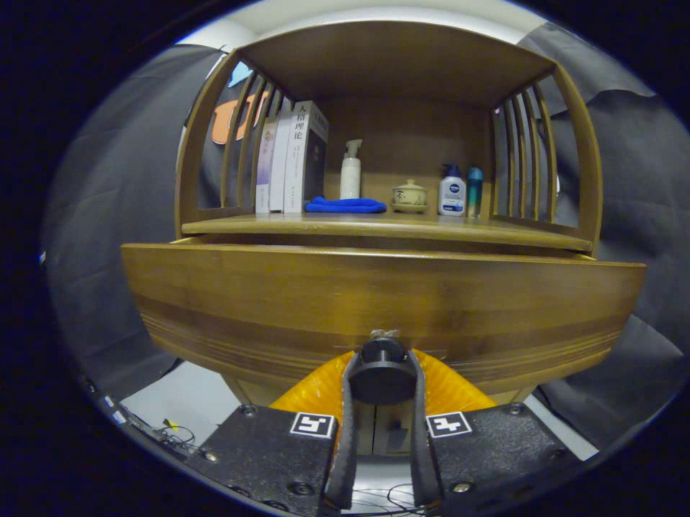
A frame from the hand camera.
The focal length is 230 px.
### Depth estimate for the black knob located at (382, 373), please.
around 10 cm

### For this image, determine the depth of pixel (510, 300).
around 12 cm

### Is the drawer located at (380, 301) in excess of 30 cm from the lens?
no

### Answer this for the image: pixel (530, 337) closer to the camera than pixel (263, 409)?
no

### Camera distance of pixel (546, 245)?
around 18 cm

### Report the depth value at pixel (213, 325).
around 16 cm

